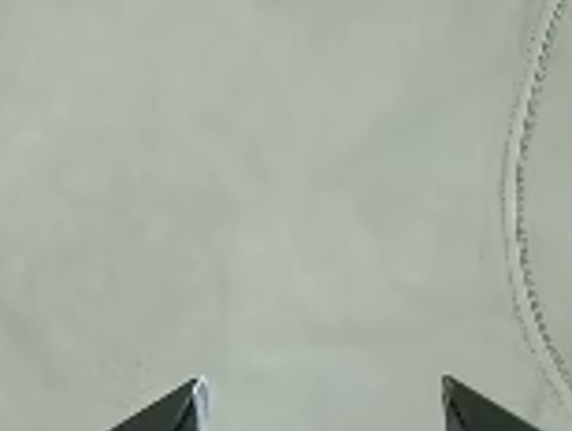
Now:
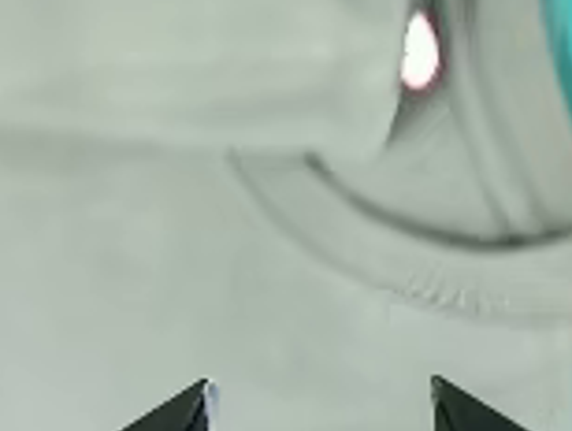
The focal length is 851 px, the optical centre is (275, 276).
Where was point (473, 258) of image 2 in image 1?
out of view
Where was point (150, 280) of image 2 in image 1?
[430, 333]
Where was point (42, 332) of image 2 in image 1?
[293, 351]
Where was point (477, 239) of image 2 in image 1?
out of view
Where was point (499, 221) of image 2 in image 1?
out of view
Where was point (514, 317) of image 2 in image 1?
out of view
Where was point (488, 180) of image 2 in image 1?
out of view
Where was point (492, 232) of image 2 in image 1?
out of view
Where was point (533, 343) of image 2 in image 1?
out of view
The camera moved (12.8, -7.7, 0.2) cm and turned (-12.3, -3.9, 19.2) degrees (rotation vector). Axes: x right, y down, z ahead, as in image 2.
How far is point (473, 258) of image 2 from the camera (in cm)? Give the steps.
Match in image 1: out of view, so can't triangulate
Depth by eye ≈ 29.5 cm
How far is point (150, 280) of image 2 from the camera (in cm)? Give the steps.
Match in image 1: (430, 333)
Lens distortion: small
Without the rotation = (430, 333) rotated by (12.3, 3.9, -19.2) degrees = (472, 86)
Shift in x = 472 - 150 = 322 px
Pixels from centre = 472 - 275 = 197 px
Depth = (focal length × move right - pixels from centre × move ahead) / shift = (851 × 12.8 - 197 × 0.2) / 322 = (10892.8 - 39.4) / 322 = 10853.4 / 322 = 33.7 cm
